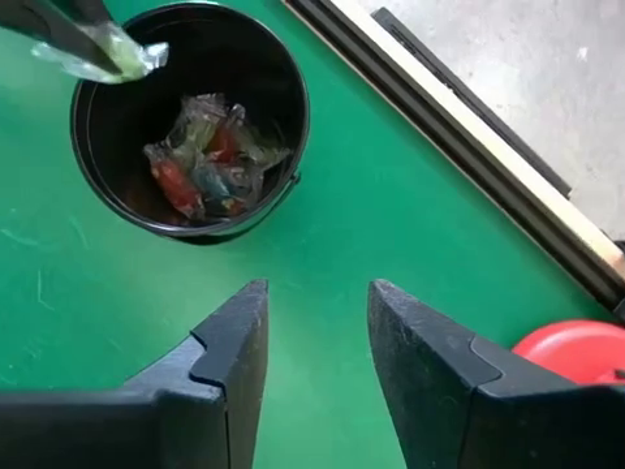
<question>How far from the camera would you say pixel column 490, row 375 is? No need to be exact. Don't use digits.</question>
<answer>Six centimetres</answer>
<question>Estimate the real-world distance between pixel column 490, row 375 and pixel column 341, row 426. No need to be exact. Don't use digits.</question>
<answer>Thirty-two centimetres</answer>
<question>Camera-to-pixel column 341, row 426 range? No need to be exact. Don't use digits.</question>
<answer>Thirty-five centimetres</answer>
